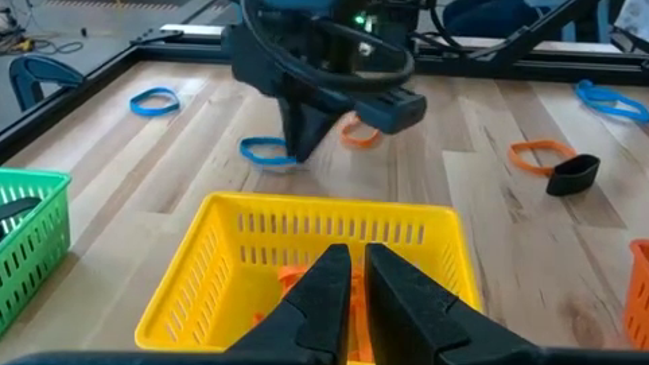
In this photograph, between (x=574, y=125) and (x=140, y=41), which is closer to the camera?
(x=574, y=125)

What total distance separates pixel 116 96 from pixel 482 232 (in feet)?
1.455

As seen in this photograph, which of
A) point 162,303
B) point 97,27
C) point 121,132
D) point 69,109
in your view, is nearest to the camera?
point 162,303

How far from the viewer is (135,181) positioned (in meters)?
0.381

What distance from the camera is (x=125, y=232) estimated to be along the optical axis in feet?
1.066

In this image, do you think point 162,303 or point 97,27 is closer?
point 162,303

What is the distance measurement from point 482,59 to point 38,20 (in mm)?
4430

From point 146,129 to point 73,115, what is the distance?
0.097 m

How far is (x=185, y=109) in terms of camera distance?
498 millimetres

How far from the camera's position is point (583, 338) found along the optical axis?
25.2 cm

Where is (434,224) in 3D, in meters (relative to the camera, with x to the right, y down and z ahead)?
(0.066, 0.025, 0.261)

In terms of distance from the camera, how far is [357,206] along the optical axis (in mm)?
261

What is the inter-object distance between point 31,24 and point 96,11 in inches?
22.78

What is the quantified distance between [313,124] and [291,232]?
0.111 m

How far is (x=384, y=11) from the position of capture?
0.570 m

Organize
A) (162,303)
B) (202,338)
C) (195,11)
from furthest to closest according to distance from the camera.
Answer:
(195,11)
(202,338)
(162,303)

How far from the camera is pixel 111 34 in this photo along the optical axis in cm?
358.1

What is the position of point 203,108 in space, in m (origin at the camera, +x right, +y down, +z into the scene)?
(-0.139, -0.085, 0.502)

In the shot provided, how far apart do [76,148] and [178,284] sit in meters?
0.282

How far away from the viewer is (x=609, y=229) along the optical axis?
33.4cm

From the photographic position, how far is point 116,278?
0.287 metres

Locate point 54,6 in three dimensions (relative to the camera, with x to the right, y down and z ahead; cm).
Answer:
(-262.9, -171.7, 421.2)

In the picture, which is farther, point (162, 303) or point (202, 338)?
point (202, 338)
